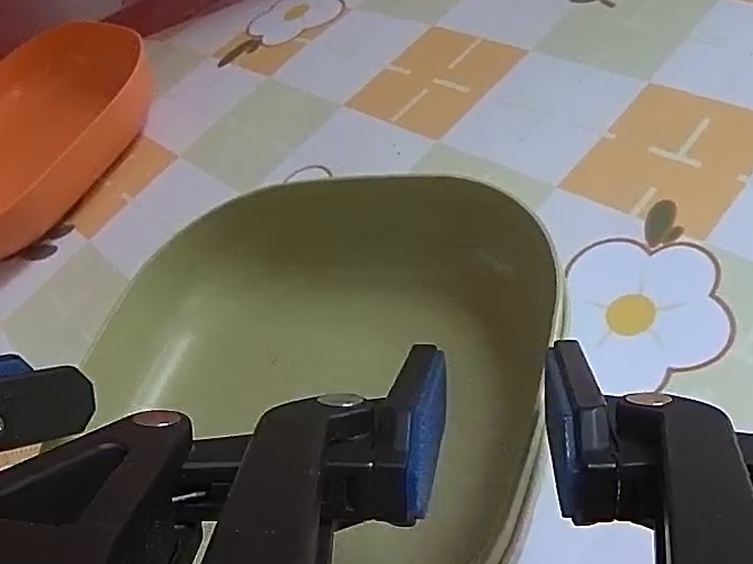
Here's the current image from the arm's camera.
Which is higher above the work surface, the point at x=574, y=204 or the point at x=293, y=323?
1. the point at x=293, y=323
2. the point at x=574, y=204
1
